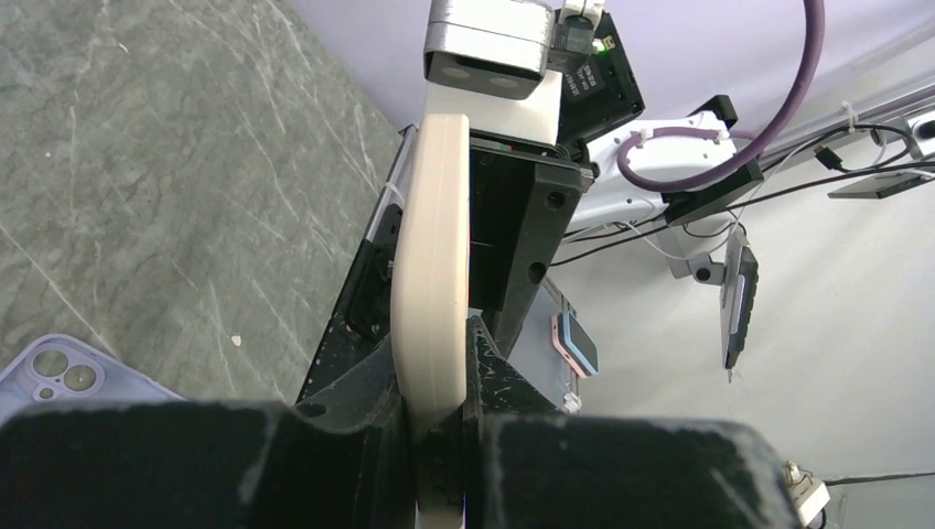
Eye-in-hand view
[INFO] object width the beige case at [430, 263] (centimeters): 1.3
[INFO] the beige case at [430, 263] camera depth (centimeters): 8.1
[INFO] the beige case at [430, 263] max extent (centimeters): 6.7
